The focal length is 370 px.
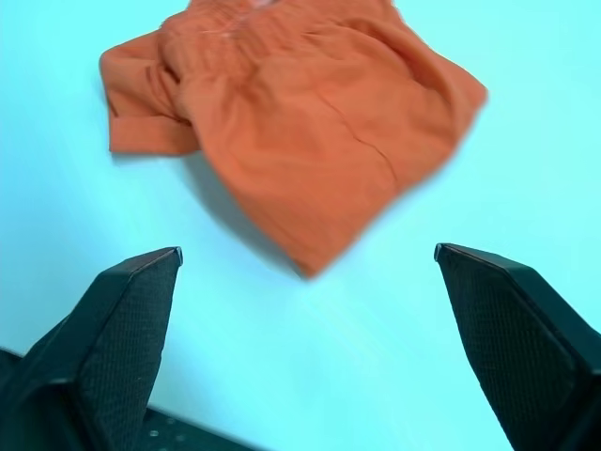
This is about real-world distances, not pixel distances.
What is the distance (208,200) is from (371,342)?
0.13 metres

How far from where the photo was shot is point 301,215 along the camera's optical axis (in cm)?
20.5

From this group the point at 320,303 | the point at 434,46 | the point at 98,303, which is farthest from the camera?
the point at 434,46

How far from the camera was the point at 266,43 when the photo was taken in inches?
9.80

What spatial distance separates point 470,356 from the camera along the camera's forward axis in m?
0.09

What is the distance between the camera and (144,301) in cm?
7.8

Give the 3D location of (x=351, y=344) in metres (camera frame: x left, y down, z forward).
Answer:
(-0.031, 0.065, 0.198)

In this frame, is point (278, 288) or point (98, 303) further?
point (278, 288)

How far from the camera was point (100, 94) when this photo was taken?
0.26 metres

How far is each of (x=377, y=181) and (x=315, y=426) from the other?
5.35 inches

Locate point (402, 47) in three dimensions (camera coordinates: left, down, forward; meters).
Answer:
(-0.077, -0.124, 0.259)

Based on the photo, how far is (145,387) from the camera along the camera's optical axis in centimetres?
7.8

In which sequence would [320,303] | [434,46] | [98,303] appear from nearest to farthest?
[98,303] < [320,303] < [434,46]

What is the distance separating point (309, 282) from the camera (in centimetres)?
21.5

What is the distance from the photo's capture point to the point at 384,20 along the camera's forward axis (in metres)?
0.27

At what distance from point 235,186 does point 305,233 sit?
46 mm

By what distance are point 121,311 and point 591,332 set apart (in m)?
0.08

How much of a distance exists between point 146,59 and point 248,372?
0.21 m

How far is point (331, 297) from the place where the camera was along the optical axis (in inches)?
8.32

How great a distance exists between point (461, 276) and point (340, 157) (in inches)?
5.59

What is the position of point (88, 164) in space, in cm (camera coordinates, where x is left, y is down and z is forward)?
(13.4, -3.8, 24.1)

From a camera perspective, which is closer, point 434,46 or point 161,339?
point 161,339
